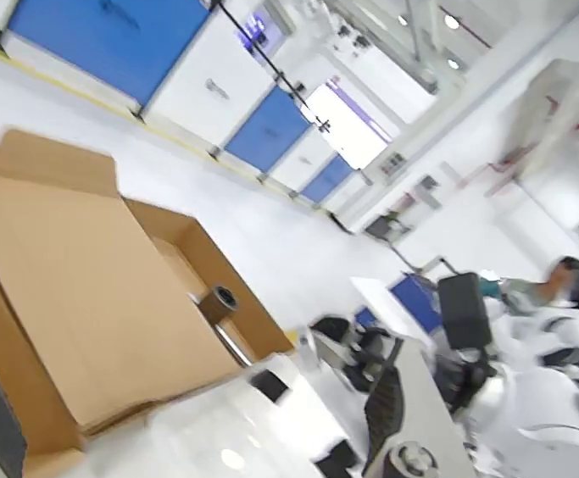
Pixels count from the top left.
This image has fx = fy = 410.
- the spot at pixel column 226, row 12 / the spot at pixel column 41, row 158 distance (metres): 3.78
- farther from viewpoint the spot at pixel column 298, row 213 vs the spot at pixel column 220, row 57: spot at pixel column 298, row 213
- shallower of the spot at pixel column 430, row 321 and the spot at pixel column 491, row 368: spot at pixel column 491, row 368
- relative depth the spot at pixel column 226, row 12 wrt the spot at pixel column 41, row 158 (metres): 3.31
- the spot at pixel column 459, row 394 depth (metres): 0.41
